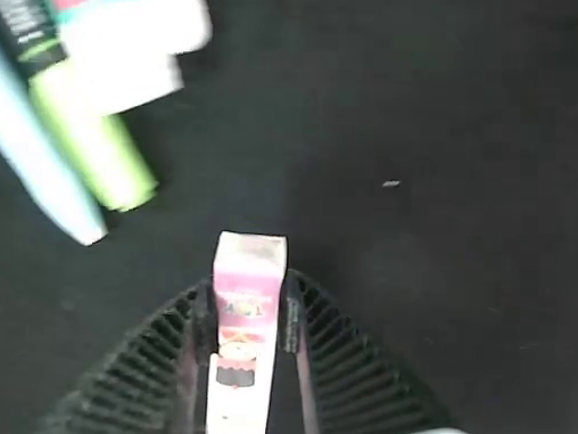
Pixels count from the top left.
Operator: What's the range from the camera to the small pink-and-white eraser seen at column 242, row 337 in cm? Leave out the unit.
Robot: 12.9
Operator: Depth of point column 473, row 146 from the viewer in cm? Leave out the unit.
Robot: 15.2
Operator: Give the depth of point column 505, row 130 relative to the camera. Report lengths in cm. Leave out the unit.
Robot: 15.1
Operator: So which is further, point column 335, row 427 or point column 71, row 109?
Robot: point column 71, row 109
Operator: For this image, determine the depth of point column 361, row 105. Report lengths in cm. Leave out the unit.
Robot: 14.8
